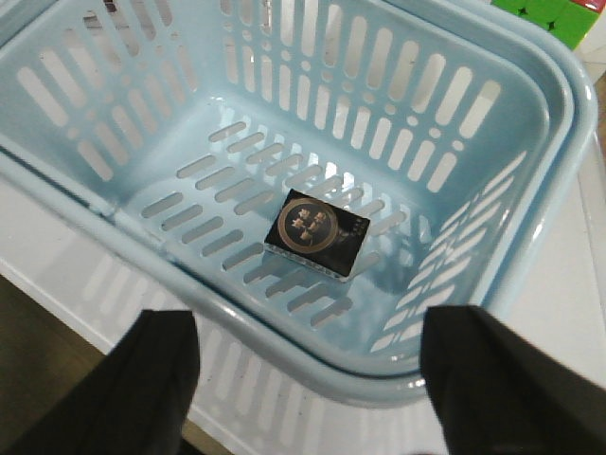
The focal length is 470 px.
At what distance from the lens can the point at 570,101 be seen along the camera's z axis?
0.247 metres

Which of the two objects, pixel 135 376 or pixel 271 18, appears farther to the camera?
pixel 271 18

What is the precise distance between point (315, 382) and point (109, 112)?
0.886ft

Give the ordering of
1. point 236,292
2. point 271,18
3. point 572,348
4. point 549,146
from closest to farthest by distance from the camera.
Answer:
1. point 236,292
2. point 549,146
3. point 271,18
4. point 572,348

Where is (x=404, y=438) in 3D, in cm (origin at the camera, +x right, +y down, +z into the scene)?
(7.8, 16.5, 34.9)

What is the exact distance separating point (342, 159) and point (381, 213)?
0.062 meters

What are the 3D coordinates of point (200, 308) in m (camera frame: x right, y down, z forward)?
(-0.044, 0.041, 0.206)

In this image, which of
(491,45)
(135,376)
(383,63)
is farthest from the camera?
(383,63)

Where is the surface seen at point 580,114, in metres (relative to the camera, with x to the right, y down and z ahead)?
(0.145, -0.053, 0.243)

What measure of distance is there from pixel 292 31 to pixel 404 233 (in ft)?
0.621

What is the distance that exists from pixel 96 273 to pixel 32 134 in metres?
0.139

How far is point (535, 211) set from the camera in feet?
0.720

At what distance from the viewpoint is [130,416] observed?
0.077 metres

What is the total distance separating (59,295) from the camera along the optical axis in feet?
1.273

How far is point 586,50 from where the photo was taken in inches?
17.80

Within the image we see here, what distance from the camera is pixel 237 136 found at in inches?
17.40

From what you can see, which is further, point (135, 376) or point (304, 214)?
point (304, 214)

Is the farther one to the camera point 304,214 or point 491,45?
point 304,214

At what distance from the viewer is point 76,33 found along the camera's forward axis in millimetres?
297

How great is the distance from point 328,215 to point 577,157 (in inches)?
7.47

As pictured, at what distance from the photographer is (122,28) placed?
1.085ft

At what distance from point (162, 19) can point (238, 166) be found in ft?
0.442

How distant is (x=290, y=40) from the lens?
0.356 m
